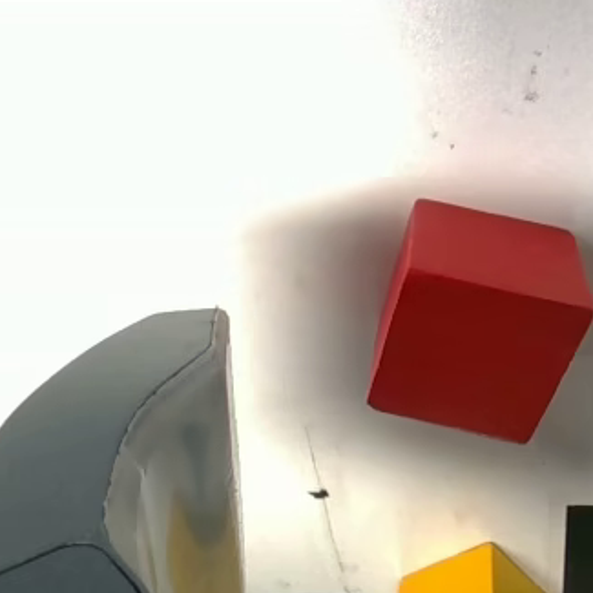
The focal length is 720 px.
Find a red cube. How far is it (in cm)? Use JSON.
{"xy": [489, 300], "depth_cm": 15.2}
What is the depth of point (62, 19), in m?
0.18
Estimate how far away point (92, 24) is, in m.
0.18
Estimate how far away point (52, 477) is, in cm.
8.4
